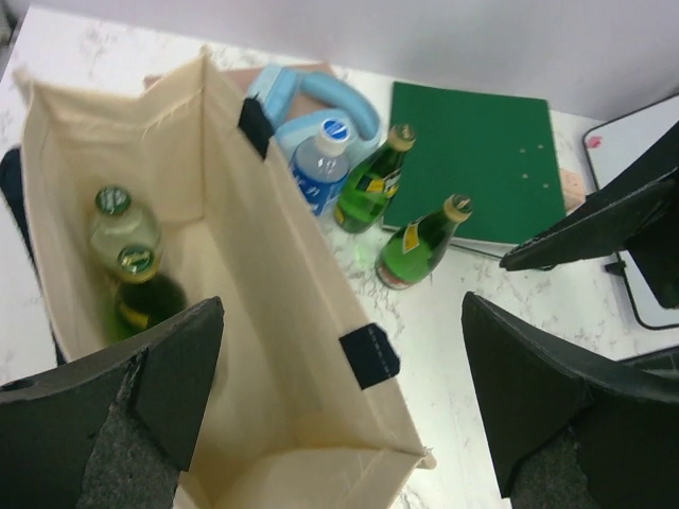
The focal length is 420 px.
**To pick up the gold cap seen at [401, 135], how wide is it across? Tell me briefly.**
Approximately 0.030m.

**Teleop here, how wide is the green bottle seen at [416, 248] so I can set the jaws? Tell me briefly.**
Somewhere near 0.053m.

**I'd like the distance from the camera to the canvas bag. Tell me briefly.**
Somewhere near 0.451m.

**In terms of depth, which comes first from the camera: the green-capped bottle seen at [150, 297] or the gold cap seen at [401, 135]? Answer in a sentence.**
That's the green-capped bottle.

